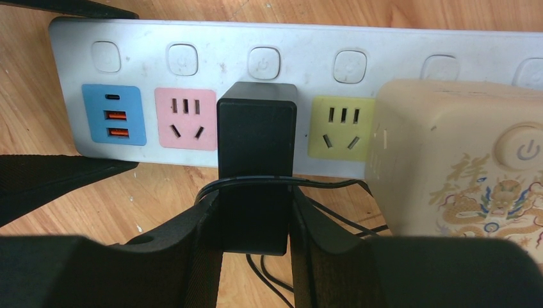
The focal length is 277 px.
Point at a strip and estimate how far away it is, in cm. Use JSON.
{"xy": [396, 55], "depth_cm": 13.1}
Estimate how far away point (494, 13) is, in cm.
14.6
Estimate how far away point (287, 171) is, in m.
0.11
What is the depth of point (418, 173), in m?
0.10
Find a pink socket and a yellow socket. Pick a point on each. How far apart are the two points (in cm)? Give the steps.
Pink socket: pixel (185, 119), depth: about 15.1 cm
Yellow socket: pixel (339, 125), depth: about 14.4 cm
Offset across the image: about 8.2 cm
Depth offset = 15.1 - 14.4 = 0.7 cm
Straight-line distance = sqrt(offset across the image^2 + depth offset^2) = sqrt(8.2^2 + 0.7^2) = 8.2 cm
